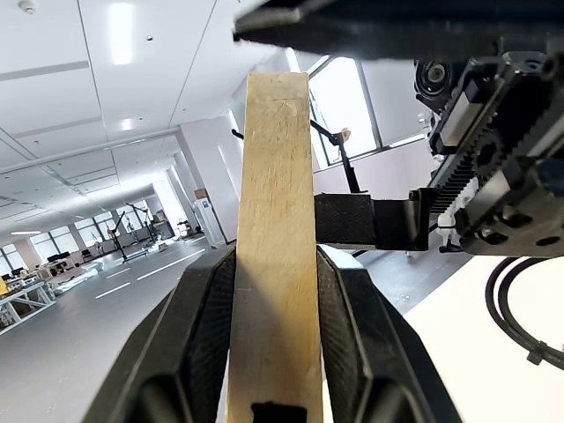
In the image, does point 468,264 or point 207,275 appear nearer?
point 207,275

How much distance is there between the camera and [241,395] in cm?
7.7

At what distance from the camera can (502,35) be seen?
6.0 cm

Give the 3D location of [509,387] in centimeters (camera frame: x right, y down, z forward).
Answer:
(31.5, 21.6, 36.6)

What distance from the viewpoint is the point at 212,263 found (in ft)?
0.25

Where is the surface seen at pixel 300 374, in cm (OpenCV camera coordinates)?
(0.5, 4.2, 7.8)

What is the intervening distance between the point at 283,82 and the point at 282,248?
0.243 feet

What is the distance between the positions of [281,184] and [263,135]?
0.077 feet

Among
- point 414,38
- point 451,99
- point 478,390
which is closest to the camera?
point 414,38

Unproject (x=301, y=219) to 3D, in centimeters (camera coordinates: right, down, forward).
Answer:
(0.7, -0.4, 9.4)

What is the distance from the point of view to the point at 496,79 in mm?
88

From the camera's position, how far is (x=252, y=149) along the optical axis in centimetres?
10.4

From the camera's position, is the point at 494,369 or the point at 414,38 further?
the point at 494,369

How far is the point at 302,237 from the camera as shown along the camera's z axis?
92 mm

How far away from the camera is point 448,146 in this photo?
118 mm

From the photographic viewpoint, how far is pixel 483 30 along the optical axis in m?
0.06

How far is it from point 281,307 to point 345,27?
7.6 cm

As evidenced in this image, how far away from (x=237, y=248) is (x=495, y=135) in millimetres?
97

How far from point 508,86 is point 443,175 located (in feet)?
0.17

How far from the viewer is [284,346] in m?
0.08

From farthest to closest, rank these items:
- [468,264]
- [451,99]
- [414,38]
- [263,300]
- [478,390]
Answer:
[468,264]
[478,390]
[451,99]
[263,300]
[414,38]

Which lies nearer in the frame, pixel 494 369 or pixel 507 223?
pixel 507 223
